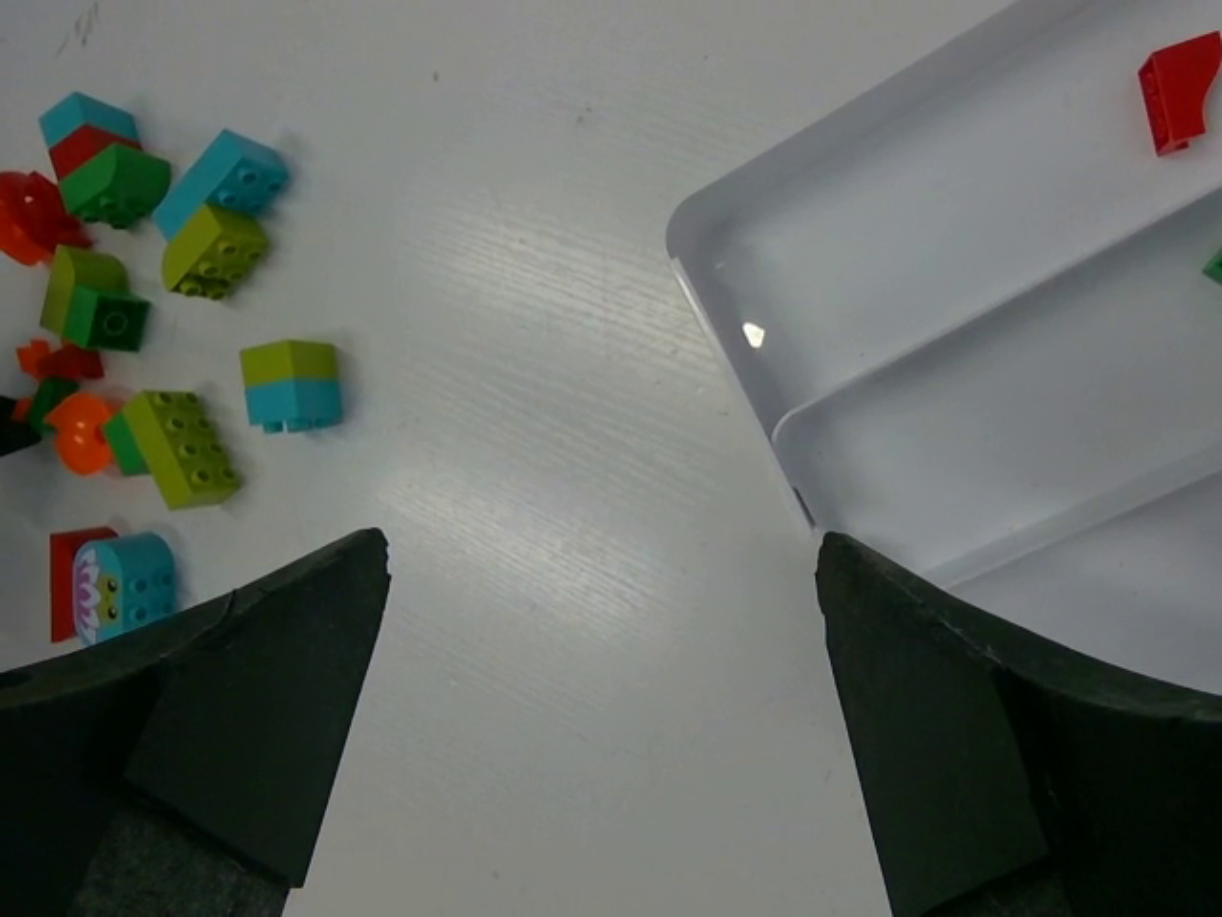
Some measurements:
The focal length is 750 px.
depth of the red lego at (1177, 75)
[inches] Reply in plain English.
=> The camera is separated from the red lego at (1177, 75) by 9.8 inches.
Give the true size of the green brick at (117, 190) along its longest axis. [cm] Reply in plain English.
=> The object referred to as the green brick at (117, 190) is roughly 5.2 centimetres long.
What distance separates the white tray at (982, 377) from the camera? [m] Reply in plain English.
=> Measured from the camera, the white tray at (982, 377) is 0.284 metres away.
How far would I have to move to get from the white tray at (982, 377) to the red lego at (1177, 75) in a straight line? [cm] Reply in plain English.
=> distance from the white tray at (982, 377) to the red lego at (1177, 75) is roughly 11.5 centimetres
